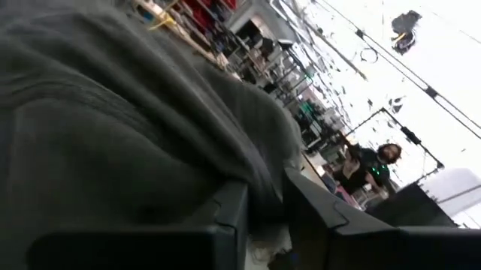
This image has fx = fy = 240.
- In the gripper frame, how far must I translate up or down so I'm aligned with the grey cloth at column 107, row 132? [cm]
= 2.5 up
- What's the left-right separation from the fingertips to the grey cloth at column 107, row 132? [cm]
= 6.1 to the left
